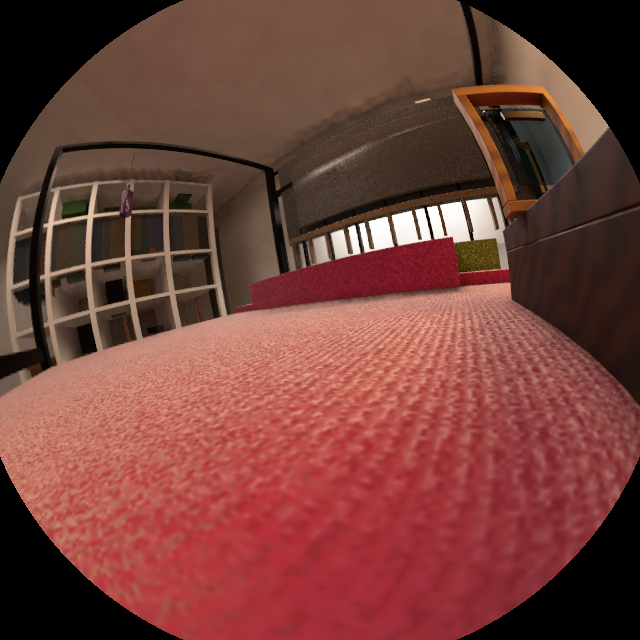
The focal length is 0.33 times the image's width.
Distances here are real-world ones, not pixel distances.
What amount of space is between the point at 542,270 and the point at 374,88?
96.87 inches

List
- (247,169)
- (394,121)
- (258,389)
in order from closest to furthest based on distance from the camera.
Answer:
(258,389)
(394,121)
(247,169)

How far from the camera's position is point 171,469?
0.062m

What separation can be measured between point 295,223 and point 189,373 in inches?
74.69

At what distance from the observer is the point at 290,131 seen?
1.762 m

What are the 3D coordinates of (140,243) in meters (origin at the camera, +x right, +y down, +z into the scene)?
(-2.043, -0.871, 1.656)

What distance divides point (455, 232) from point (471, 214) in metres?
0.235

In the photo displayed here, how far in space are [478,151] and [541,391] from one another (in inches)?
63.99

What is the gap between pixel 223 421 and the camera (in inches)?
4.17

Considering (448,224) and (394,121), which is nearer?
(394,121)

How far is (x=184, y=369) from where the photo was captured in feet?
0.737

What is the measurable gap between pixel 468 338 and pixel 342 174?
5.610 ft

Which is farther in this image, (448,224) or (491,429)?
(448,224)

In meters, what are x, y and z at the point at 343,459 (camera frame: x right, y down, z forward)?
(0.009, 0.054, 0.069)

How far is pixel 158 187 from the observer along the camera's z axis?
1.760 m

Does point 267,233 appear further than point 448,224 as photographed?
Yes

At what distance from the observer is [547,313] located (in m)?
0.131

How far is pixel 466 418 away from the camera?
7.1cm

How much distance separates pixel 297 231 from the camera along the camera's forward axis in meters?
1.840

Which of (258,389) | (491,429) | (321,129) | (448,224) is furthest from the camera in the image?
(321,129)

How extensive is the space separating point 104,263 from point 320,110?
280.3 cm

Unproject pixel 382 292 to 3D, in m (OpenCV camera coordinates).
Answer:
(0.221, -0.097, 0.715)

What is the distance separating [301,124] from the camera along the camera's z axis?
1662 mm
